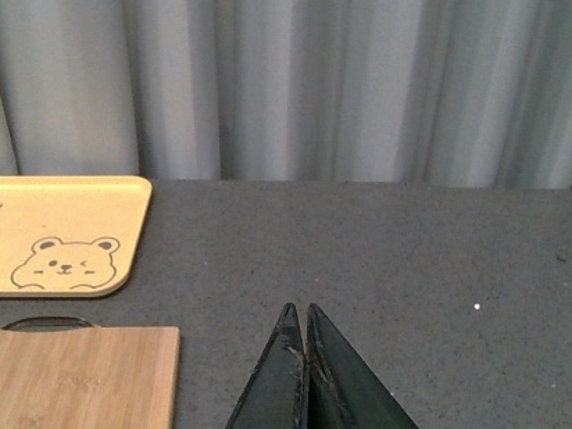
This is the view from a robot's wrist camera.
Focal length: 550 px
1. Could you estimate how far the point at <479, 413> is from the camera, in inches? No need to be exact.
17 inches.
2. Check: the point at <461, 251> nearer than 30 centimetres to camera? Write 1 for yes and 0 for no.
0
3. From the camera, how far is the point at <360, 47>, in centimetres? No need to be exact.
68 centimetres.
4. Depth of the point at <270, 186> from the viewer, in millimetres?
727 millimetres.
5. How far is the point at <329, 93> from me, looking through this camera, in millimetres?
725 millimetres.
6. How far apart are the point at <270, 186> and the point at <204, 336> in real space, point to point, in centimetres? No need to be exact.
28 centimetres.
